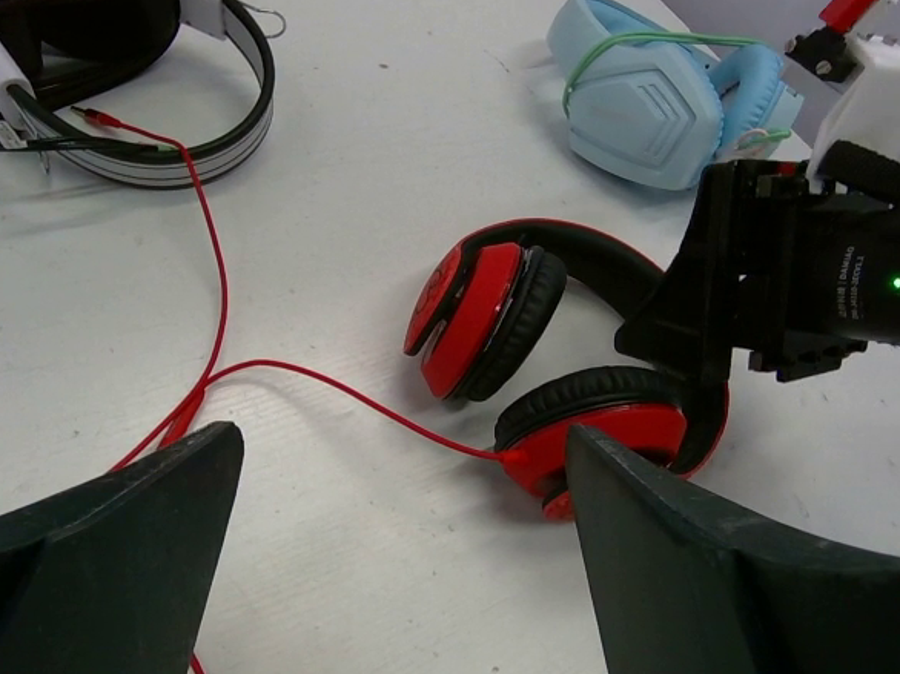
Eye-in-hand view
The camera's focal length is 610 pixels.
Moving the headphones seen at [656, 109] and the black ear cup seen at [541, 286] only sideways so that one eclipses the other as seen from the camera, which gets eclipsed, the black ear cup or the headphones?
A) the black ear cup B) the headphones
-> B
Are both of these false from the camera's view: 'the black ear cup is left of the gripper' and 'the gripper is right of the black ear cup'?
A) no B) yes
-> B
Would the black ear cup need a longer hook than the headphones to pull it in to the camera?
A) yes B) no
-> B
